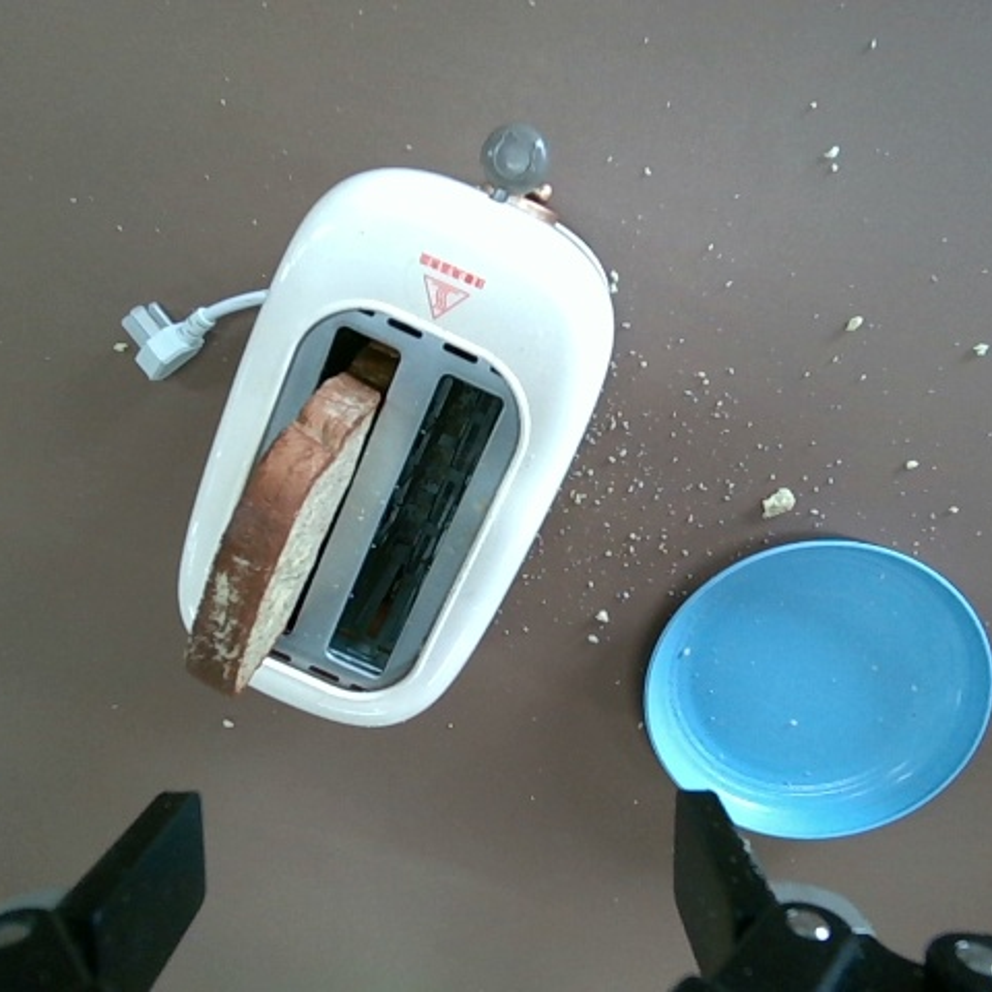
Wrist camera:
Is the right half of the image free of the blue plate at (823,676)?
no
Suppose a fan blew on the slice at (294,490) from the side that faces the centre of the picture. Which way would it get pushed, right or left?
left
